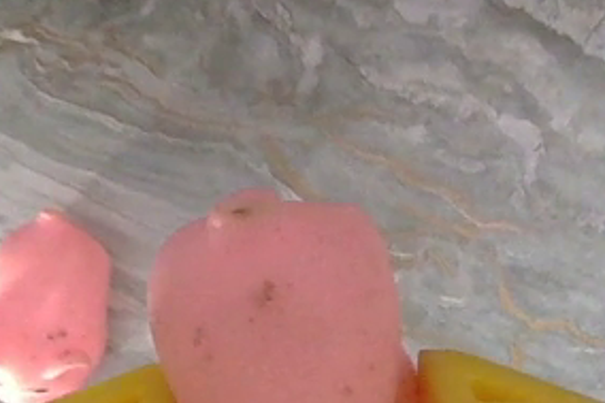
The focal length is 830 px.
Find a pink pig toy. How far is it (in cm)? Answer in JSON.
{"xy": [39, 337], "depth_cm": 19.8}
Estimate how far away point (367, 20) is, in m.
0.23
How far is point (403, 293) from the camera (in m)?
0.22
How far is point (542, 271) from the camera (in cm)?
21.9
